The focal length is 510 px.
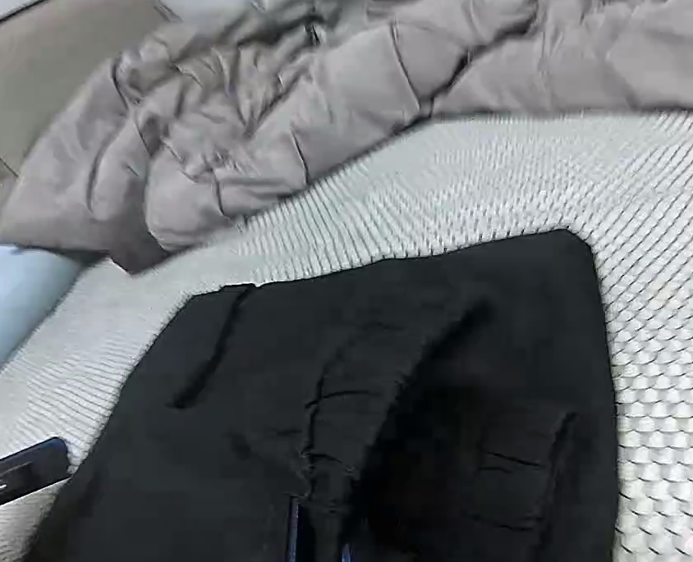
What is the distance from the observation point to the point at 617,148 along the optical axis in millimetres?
344

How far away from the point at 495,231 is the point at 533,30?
30.7 centimetres

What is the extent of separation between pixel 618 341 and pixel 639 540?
0.321ft

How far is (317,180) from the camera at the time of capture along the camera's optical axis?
0.566 m

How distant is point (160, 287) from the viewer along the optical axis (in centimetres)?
54.1

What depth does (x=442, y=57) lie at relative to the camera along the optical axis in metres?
0.520

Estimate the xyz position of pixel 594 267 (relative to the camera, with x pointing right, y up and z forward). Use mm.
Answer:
(131, 12, 245)

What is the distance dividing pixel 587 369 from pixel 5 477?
284mm

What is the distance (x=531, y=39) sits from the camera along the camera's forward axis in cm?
47.0

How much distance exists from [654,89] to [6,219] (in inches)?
37.75

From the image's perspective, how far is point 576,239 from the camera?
26.4 cm

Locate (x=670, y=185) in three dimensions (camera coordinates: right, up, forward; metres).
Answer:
(0.217, 0.074, 0.286)

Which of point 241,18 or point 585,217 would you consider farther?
point 241,18

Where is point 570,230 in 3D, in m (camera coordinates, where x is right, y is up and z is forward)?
(0.130, 0.033, 0.273)

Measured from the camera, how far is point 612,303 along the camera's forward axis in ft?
0.757

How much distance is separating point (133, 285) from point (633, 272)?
1.792 feet

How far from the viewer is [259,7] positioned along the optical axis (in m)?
0.735

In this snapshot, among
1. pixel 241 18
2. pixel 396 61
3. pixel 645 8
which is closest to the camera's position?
pixel 645 8

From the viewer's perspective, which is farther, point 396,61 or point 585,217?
point 396,61

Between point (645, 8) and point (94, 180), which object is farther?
point (94, 180)

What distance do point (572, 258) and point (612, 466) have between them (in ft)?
0.411

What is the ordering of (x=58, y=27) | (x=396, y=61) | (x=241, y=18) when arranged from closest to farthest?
(x=396, y=61), (x=241, y=18), (x=58, y=27)

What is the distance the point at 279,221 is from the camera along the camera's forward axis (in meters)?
0.508
